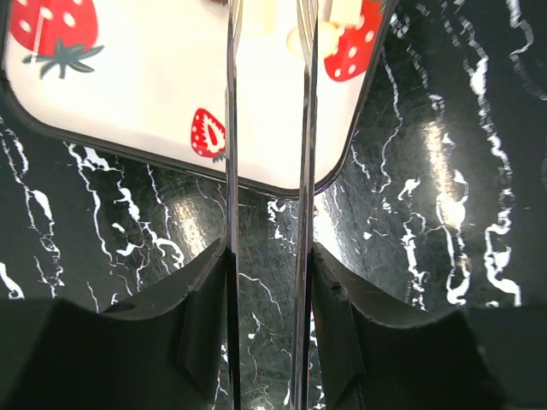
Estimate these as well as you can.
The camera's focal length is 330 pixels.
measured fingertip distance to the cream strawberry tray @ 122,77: 8 inches
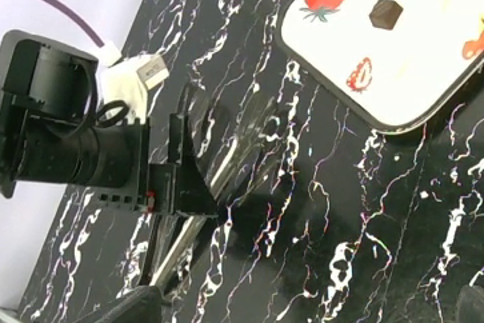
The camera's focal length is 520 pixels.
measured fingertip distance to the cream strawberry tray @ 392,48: 17 inches
